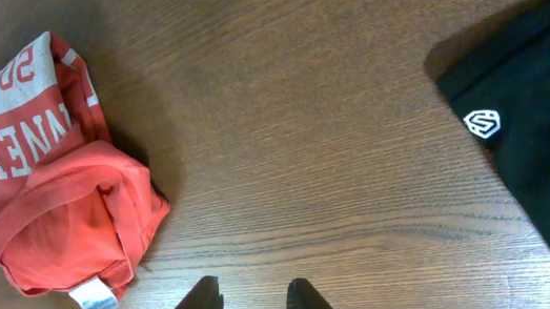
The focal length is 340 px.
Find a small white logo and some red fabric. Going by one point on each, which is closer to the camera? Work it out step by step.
Small white logo: pixel (483, 119), depth ≈ 18.3 cm
Red fabric: pixel (74, 210), depth ≈ 27.5 cm
Compare the depths: 18.3 < 27.5
Closer: small white logo
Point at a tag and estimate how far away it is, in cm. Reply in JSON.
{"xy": [93, 295], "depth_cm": 31.9}
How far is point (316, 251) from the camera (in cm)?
25.7
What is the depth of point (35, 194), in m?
0.272
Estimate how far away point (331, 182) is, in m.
0.239
